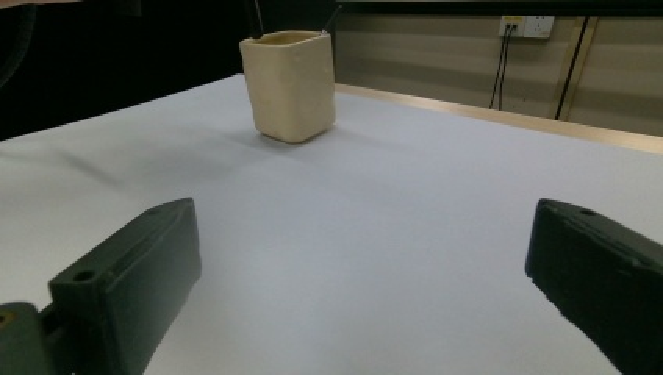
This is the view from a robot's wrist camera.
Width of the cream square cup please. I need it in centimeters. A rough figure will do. 10 cm
